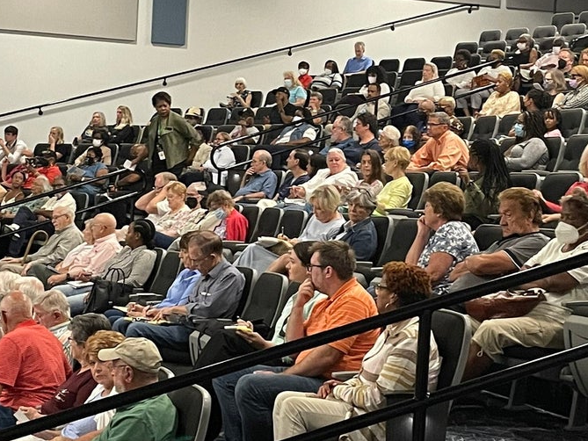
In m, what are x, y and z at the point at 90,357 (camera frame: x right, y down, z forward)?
(-0.76, 0.52, 3.78)

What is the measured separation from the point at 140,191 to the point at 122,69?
5110 mm

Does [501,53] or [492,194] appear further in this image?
[501,53]

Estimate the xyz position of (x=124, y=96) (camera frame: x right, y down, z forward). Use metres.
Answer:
(-2.27, -1.66, 13.45)

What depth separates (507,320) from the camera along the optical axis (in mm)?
3488

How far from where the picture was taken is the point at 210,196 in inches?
278

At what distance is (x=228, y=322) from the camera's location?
4.67 m

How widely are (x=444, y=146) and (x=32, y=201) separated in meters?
4.07

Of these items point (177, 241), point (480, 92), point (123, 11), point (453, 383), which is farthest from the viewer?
point (123, 11)

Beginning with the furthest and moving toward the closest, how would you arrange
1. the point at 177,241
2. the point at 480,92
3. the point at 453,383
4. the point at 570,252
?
the point at 480,92, the point at 177,241, the point at 570,252, the point at 453,383

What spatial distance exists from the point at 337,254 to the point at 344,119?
189 inches

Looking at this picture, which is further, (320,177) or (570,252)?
(320,177)

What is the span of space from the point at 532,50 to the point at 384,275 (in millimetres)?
7460

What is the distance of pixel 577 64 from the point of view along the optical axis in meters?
9.55

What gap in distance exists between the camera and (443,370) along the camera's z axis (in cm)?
315

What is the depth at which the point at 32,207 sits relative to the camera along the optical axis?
30.6ft

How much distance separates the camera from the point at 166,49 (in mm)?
13743

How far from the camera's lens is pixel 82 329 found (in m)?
4.14

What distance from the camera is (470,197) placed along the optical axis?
17.5 feet

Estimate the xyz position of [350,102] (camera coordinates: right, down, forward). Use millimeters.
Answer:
(583, -1226, 10391)

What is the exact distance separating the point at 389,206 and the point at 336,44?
873cm

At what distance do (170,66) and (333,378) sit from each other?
35.3 feet

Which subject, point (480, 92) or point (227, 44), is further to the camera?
point (227, 44)
